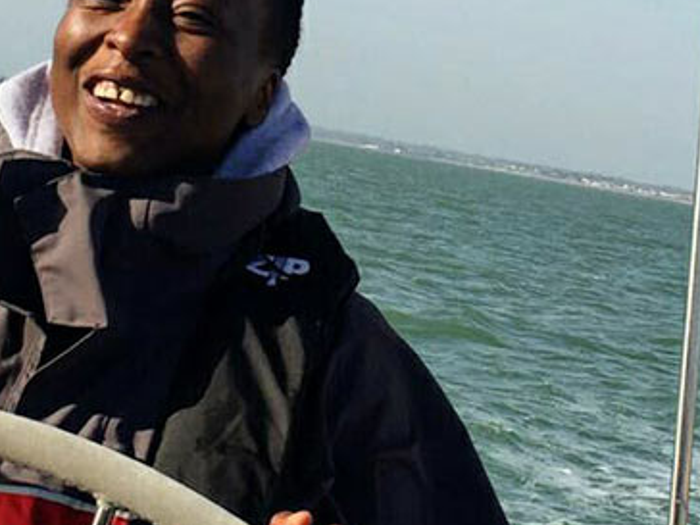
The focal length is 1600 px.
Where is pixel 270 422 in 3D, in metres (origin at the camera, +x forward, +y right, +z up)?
(1.16, -0.06, -0.12)

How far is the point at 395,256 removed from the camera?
777 inches

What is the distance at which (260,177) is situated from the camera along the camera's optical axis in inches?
49.8

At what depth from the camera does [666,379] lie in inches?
503

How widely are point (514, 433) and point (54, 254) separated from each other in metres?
7.96

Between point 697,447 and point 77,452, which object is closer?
point 77,452

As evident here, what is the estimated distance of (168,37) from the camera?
1.31 metres

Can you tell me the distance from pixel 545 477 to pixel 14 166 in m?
6.92

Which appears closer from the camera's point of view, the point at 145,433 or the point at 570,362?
the point at 145,433

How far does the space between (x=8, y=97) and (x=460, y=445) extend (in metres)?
0.49

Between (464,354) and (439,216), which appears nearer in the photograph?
(464,354)

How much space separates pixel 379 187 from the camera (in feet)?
150

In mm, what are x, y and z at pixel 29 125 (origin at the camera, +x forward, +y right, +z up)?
(1354, -272, 116)

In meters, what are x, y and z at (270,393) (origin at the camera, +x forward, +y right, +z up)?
(1.17, -0.06, -0.10)

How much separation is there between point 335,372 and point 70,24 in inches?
15.3

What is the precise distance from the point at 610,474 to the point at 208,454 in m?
7.49

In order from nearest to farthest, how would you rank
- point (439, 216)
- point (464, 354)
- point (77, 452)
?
point (77, 452)
point (464, 354)
point (439, 216)

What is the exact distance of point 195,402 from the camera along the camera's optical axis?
119 centimetres

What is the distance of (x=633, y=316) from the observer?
1848cm

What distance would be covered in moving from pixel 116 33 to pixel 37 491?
0.38 meters

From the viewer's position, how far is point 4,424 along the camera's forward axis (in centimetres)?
89

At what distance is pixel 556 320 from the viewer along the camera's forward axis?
51.9 ft

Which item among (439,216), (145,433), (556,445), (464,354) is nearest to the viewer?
(145,433)
